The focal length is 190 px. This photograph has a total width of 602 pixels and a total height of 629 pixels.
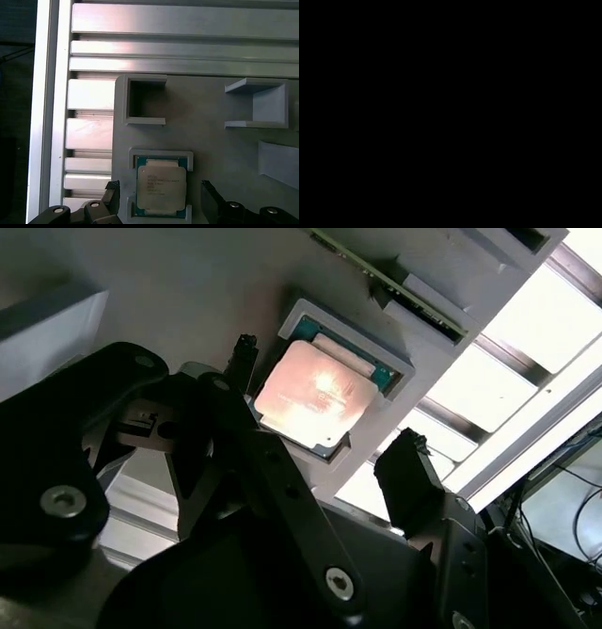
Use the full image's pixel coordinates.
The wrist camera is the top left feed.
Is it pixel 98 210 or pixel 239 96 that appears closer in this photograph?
pixel 98 210

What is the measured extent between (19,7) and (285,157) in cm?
143.9

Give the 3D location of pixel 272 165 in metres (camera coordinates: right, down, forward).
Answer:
(0.109, 0.046, 0.161)

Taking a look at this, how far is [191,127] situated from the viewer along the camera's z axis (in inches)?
7.02

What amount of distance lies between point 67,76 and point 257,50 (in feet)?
0.64

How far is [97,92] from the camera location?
18.8cm

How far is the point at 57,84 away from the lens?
188mm

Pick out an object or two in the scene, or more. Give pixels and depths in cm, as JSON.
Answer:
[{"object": "cpu", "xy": [161, 189], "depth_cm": 16.1}, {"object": "tray", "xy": [219, 135], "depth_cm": 17.8}]

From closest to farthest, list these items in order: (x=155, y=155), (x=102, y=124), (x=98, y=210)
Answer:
(x=98, y=210)
(x=155, y=155)
(x=102, y=124)

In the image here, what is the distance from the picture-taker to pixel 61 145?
0.610 feet

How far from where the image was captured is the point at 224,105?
7.06 inches

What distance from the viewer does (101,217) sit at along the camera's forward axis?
0.287ft

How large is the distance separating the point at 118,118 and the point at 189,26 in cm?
11.9

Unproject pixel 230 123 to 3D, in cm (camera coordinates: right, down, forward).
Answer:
(7.3, 0.9, 16.5)

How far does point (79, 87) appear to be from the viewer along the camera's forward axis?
0.19 meters

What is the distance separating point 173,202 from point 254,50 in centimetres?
16.9

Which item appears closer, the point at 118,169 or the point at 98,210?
the point at 98,210

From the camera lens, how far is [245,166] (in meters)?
0.18
